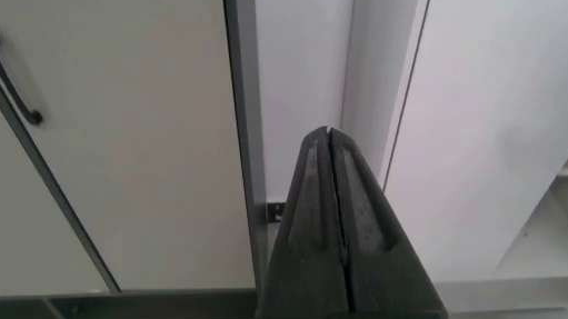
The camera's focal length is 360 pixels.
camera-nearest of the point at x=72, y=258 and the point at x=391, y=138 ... The point at x=391, y=138.
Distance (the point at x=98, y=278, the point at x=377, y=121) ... 19 in.
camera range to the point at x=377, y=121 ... 17 in.
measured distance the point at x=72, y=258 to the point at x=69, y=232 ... 2 in.
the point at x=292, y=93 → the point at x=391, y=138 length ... 11 in.
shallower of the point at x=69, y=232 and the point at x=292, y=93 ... The point at x=69, y=232.
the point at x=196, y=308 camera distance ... 25 in.
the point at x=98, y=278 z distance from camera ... 22 in.
